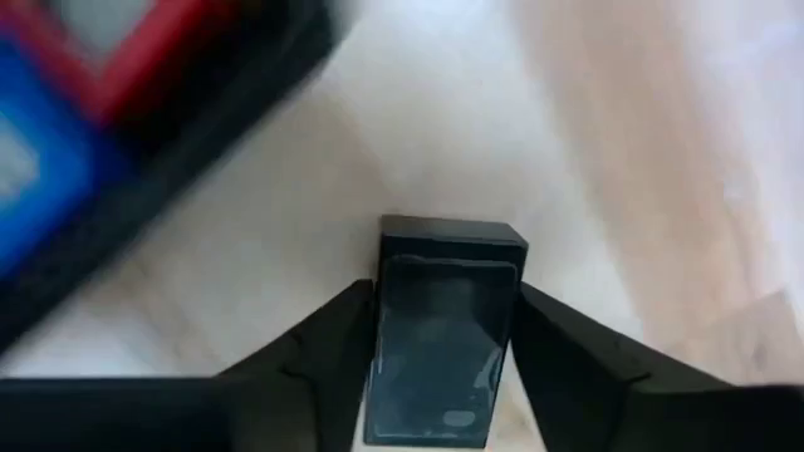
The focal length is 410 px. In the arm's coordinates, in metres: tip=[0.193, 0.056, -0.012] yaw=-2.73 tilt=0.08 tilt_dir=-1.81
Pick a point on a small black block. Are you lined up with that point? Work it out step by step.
Small black block: pixel (442, 338)
Spot straight below the gripper: (441, 296)
Gap right in the image ≈ -0.001 m
Gap up in the image ≈ -0.003 m
Image right, in the arm's axes = (cos(yaw), sin(yaw)) = (cos(-2.73), sin(-2.73)) = (-0.916, -0.400)
Image up, in the arm's axes = (-sin(yaw), cos(yaw)) = (0.400, -0.916)
Move = gap right · image right + gap up · image up = -0.001 · (-0.916, -0.400) + (-0.003) · (0.400, -0.916) = (0.000, 0.003) m
Goal = tip + move = (0.193, 0.056) + (0.000, 0.003) = (0.193, 0.059) m
Length of the move = √(0.000² + 0.003²) = 0.003 m
Lined up (within 0.02 m)? 0.003 < 0.02, so yes
